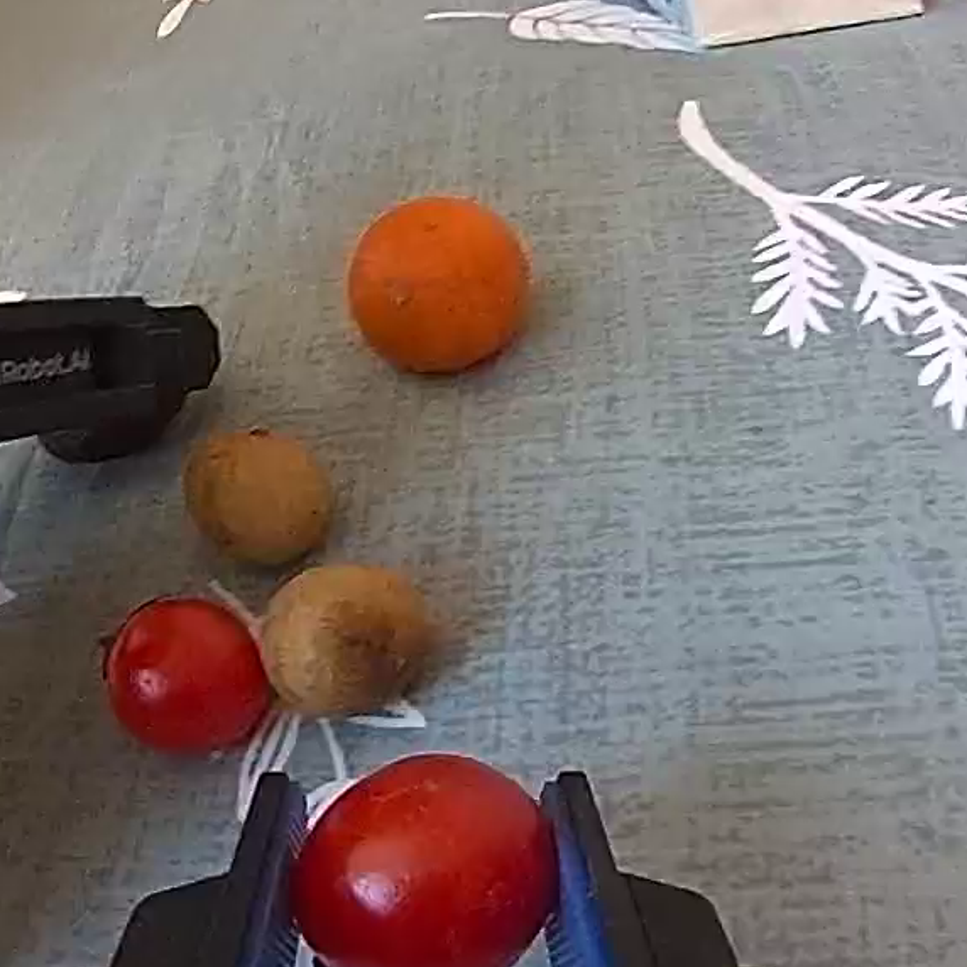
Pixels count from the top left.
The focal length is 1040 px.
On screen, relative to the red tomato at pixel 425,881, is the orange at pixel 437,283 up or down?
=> Up
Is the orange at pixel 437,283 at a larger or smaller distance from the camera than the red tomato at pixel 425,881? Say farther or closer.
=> Farther
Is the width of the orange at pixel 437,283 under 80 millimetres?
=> Yes
